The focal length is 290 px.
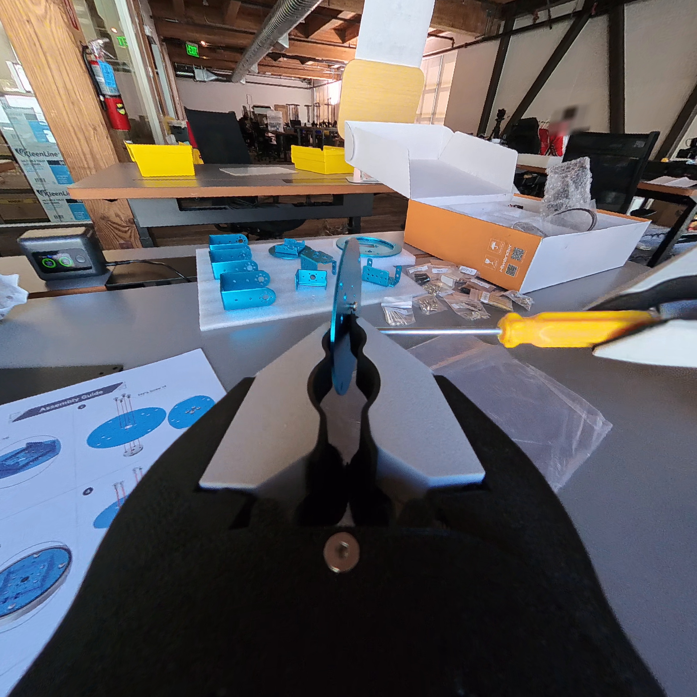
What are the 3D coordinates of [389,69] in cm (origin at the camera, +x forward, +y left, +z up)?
(104.8, -14.6, 100.0)

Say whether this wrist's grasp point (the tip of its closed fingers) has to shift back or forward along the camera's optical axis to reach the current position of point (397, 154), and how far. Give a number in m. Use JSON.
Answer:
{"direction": "forward", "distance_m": 0.436}

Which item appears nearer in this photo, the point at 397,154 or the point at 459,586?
the point at 459,586

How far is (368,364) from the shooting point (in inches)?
4.15

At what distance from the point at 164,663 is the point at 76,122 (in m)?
2.67

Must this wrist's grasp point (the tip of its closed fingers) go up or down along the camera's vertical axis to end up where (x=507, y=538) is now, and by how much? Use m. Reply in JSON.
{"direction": "down", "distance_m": 0.050}

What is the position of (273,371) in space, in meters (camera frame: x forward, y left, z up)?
(0.098, 0.025, -0.008)

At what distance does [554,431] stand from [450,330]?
16.3 cm

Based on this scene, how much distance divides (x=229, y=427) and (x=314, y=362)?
0.116ft

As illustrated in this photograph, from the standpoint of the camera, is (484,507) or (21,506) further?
(21,506)

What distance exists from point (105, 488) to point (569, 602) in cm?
24.3

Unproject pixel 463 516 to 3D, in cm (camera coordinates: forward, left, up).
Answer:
(5.9, -2.3, -3.4)

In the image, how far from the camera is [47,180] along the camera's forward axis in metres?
2.89

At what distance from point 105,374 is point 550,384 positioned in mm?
423

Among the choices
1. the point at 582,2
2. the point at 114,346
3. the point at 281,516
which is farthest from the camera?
the point at 582,2

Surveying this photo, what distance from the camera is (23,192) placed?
289.1 centimetres

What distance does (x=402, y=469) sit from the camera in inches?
2.65

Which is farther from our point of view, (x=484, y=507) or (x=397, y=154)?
(x=397, y=154)

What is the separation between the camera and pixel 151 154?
3.581ft

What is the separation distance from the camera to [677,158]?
3.07 metres

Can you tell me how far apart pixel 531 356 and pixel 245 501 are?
34.6 centimetres

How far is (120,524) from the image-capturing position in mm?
57

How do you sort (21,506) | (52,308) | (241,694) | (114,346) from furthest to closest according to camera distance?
(52,308) → (114,346) → (21,506) → (241,694)

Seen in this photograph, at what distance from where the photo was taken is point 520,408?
0.854 ft

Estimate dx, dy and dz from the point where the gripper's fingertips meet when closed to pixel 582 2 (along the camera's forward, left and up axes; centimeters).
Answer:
(476.0, -393.1, 579.5)

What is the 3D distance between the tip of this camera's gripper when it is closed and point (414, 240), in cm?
52.0

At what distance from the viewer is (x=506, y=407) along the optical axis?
26.1 centimetres
